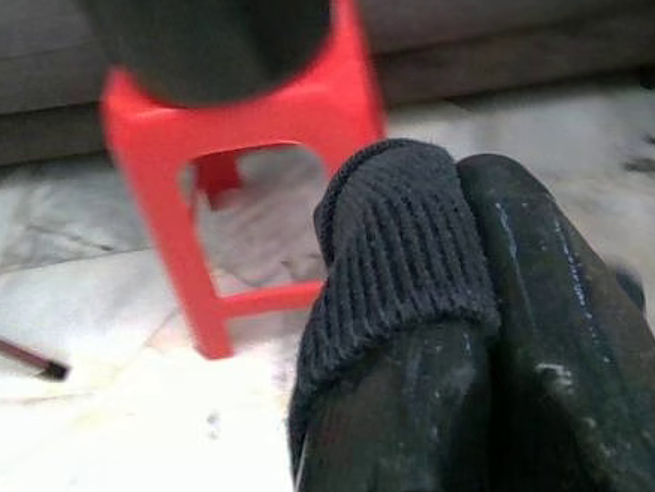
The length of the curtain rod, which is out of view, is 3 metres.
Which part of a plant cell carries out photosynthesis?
The chloroplast carries out photosynthesis in a plant cell.

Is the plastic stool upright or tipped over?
Upright

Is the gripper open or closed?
It looks closed

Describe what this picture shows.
A dark gripper with a ribbed knitted cloth on it is seen above a pale marbled floor, near a red plastic stool with a dark object on top.

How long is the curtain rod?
The curtain rod is 3 metres long.

Of the surface at (x=47, y=240) and the ribbed dark sleeve at (x=389, y=280), is the latter farther from the camera? (Y/N)
N

